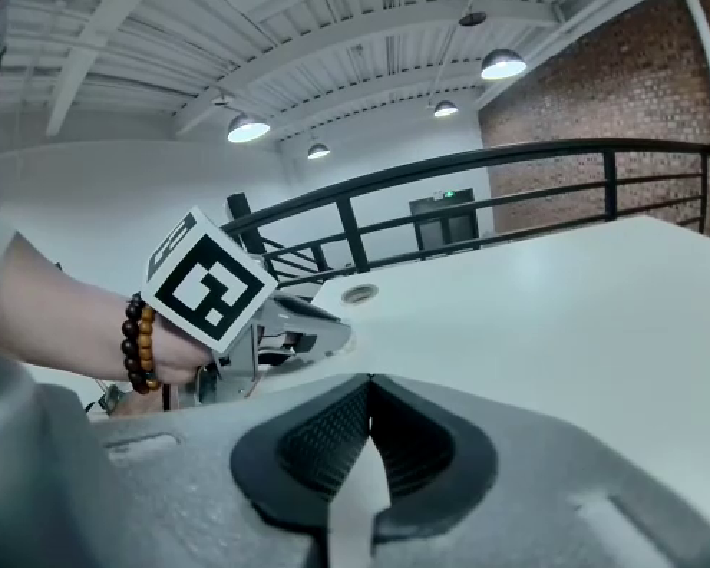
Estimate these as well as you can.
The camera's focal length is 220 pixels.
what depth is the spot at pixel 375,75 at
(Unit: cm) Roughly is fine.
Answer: That's 301 centimeters.
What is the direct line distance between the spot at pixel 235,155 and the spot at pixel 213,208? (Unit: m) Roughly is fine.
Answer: They're about 1.39 meters apart.
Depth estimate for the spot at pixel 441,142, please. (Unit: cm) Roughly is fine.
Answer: Looks like 472 centimeters.
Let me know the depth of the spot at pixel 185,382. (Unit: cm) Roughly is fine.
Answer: Approximately 16 centimeters.
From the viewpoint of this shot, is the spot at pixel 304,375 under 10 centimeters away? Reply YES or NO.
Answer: NO.
